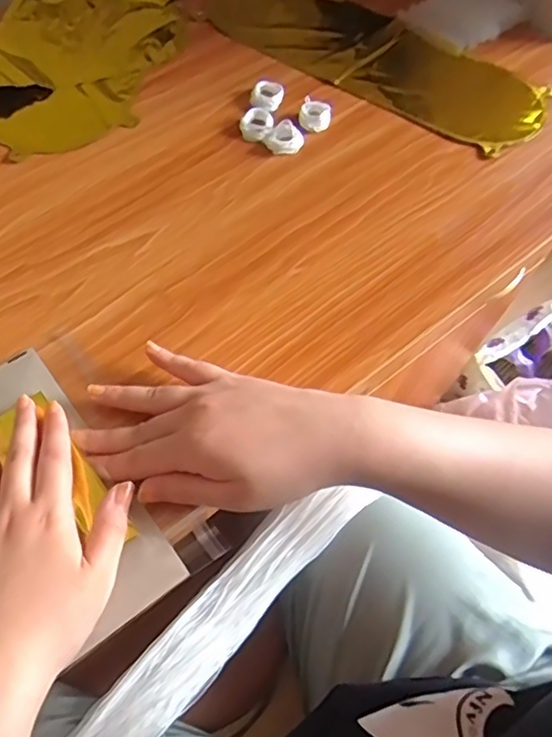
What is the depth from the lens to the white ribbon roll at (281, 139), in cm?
52.4
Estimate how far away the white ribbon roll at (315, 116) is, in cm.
53.8
